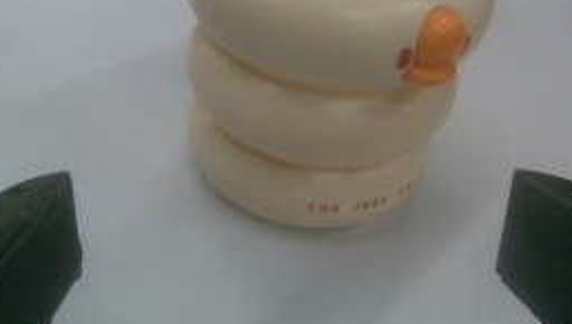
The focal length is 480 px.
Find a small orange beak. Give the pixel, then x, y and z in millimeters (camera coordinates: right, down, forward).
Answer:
(435, 47), at (39, -30, 132)

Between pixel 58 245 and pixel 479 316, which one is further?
pixel 479 316

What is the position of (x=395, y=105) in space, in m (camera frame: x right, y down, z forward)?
(0.033, -0.017, 0.152)

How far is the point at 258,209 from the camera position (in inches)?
7.12

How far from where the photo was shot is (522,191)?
0.090 meters

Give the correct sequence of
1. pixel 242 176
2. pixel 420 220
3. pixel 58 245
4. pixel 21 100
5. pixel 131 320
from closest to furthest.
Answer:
1. pixel 58 245
2. pixel 131 320
3. pixel 242 176
4. pixel 420 220
5. pixel 21 100

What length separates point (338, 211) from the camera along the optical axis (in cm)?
17.4

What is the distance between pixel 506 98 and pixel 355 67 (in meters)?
0.184

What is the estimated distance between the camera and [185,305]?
163mm

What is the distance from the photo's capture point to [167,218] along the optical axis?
189mm

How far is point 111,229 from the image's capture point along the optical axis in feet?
0.595

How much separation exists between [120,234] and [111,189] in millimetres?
24

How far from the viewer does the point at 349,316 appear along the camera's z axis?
0.170 m

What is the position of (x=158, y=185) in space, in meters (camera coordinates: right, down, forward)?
(-0.055, 0.010, 0.201)

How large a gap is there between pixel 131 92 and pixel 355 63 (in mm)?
149

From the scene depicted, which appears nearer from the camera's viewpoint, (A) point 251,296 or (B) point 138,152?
(A) point 251,296

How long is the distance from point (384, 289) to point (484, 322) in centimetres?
3.5

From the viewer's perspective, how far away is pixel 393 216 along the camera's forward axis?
207 mm
